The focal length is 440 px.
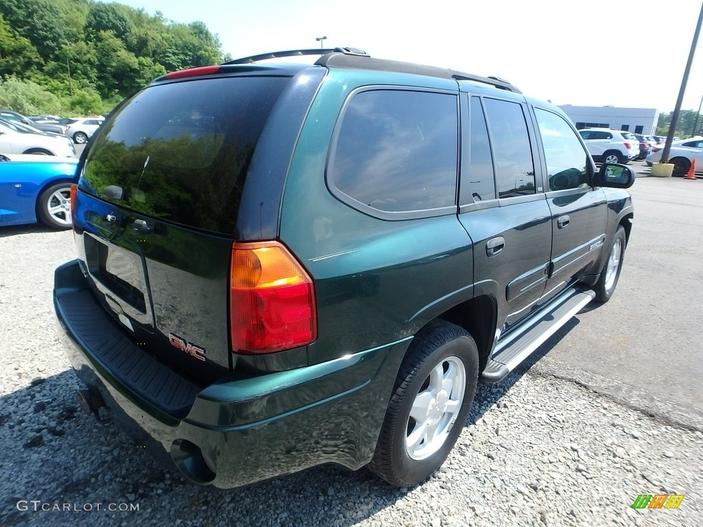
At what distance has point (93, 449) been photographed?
7.47ft

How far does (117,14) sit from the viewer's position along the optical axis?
7762 centimetres

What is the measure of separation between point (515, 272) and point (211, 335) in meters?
1.70

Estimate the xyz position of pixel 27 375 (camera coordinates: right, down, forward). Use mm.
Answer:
(-2119, 735, 2865)

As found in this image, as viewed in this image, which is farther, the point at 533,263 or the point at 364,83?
the point at 533,263

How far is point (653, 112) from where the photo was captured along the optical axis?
2016 inches

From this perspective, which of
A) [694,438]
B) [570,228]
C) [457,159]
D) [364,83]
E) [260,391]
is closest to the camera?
[260,391]

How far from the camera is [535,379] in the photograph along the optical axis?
10.4 ft

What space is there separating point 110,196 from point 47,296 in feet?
9.30

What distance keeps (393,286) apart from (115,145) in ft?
5.10

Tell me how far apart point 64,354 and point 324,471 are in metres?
2.14

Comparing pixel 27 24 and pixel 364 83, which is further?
pixel 27 24

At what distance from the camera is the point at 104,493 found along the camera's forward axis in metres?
2.02

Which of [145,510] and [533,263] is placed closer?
[145,510]

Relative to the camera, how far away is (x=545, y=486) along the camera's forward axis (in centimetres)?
218

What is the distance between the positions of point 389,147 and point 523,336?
1.74 metres

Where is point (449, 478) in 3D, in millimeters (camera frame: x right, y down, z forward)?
(498, 1096, 2229)

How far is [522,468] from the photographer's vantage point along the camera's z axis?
7.52ft

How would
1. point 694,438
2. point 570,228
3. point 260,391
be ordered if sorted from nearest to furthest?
point 260,391 < point 694,438 < point 570,228

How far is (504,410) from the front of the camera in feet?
9.11

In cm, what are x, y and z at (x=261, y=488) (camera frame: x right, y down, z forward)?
(-43, 108, 209)

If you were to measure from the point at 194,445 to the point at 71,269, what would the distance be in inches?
60.7

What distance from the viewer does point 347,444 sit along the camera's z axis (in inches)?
66.6
